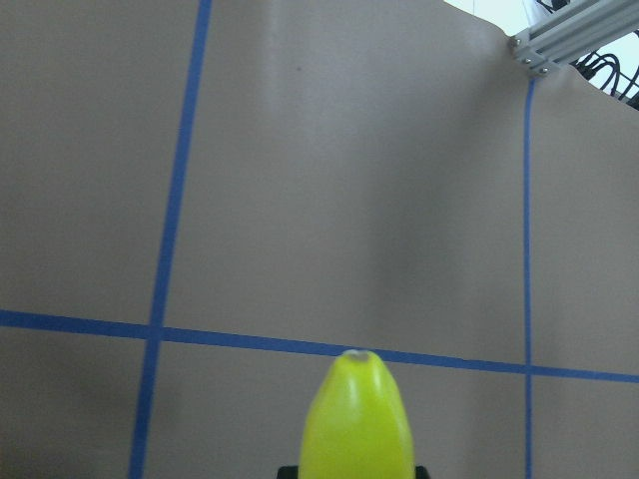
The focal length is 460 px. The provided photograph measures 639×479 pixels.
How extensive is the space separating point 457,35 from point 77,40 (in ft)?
1.306

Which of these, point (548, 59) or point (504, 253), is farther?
point (548, 59)

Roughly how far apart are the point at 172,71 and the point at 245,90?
0.061m

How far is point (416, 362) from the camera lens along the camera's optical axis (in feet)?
1.468

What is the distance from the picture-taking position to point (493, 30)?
0.562 metres

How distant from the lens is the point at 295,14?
43.1 cm

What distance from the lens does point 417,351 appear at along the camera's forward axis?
0.449 m

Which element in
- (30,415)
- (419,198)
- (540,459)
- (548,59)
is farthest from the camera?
(548,59)

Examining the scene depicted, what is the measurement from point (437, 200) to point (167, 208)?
0.275 metres

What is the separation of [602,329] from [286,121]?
19.04 inches

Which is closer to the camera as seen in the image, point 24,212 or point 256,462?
point 24,212

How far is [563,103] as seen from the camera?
2.007 ft

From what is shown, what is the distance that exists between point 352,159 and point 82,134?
0.230 meters

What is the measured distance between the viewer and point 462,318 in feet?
1.582

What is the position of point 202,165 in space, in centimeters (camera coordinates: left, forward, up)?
(9.4, 37.2, 6.1)

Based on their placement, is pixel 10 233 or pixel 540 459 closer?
pixel 10 233

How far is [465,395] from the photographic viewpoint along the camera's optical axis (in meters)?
0.470

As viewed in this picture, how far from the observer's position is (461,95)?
52.3cm

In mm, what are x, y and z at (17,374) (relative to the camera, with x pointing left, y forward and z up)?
(194, 297, -86)

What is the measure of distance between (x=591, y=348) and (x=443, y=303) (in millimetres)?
246

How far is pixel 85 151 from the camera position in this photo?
1.092 feet

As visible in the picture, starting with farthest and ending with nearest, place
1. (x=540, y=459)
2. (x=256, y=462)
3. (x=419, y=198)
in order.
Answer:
(x=540, y=459)
(x=419, y=198)
(x=256, y=462)

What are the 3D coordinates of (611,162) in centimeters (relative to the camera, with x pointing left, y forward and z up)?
(-41.0, 64.9, 11.2)
